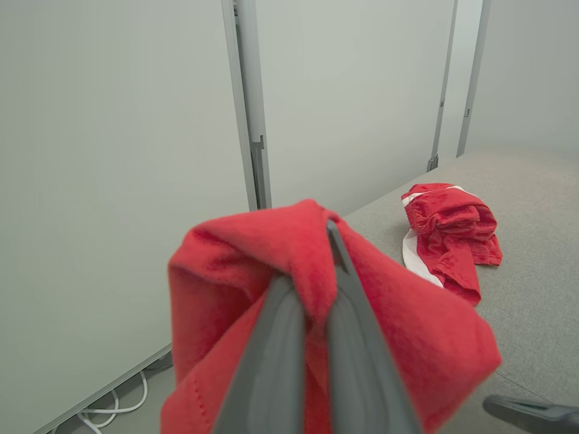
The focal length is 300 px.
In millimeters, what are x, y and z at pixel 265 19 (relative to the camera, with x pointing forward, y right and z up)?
(624, -52, 427)

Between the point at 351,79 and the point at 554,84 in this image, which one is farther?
the point at 554,84

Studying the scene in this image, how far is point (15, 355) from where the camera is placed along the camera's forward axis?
513 mm

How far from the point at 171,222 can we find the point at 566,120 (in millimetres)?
1393

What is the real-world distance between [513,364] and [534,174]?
654mm

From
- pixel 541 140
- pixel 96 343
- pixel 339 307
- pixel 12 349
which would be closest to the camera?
pixel 339 307

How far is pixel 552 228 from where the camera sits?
0.488 meters

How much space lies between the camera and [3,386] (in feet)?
1.682

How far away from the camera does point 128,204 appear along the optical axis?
566mm

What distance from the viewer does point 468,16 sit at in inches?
44.21

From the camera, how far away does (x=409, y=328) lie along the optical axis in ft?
0.297

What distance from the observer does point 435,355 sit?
8.9 centimetres

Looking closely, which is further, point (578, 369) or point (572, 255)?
point (572, 255)

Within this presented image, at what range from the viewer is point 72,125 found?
18.65 inches

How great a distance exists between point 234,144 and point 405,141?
0.837 metres

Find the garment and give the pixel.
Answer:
[221, 284]

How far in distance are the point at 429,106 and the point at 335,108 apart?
664 mm

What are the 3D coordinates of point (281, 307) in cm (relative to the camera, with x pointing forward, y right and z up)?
(6.8, -0.2, -2.0)
